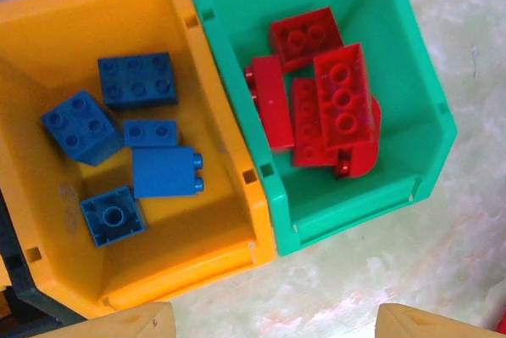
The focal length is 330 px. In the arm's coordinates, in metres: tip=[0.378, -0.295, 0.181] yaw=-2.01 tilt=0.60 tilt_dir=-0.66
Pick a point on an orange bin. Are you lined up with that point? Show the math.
Orange bin: at (186, 275)
Going straight down, the gripper lands at: (247, 254)
Gap right in the picture ≈ -0.038 m
Gap up in the picture ≈ -0.013 m
Picture right, in the arm's axes = (cos(yaw), sin(yaw)) = (cos(-2.01), sin(-2.01)) = (-0.425, -0.905)
Picture up, in the arm's axes = (-sin(yaw), cos(yaw)) = (0.905, -0.425)
Move = gap right × picture right + gap up × picture up = -0.038 × (-0.425, -0.905) + (-0.013) × (0.905, -0.425) = (0.004, 0.040) m
Goal = tip + move = (0.378, -0.295) + (0.004, 0.040) = (0.382, -0.255) m
Length of the move = √(0.004² + 0.040²) = 0.040 m
Lined up (within 0.02 m)? 0.040 ≥ 0.02, so no
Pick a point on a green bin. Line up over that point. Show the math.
Green bin: at (407, 67)
Going straight down, the gripper lands at: (247, 254)
Gap right in the picture ≈ 0.094 m
Gap up in the picture ≈ 0.116 m
Picture right, in the arm's axes = (cos(yaw), sin(yaw)) = (cos(-2.01), sin(-2.01)) = (-0.425, -0.905)
Picture up, in the arm's axes = (-sin(yaw), cos(yaw)) = (0.905, -0.425)
Move = gap right × picture right + gap up × picture up = 0.094 × (-0.425, -0.905) + 0.116 × (0.905, -0.425) = (0.065, -0.134) m
Goal = tip + move = (0.378, -0.295) + (0.065, -0.134) = (0.443, -0.429) m
Length of the move = √(0.065² + (-0.134)²) = 0.149 m
Lined up before the move (within 0.02 m)? 0.149 ≥ 0.02, so no
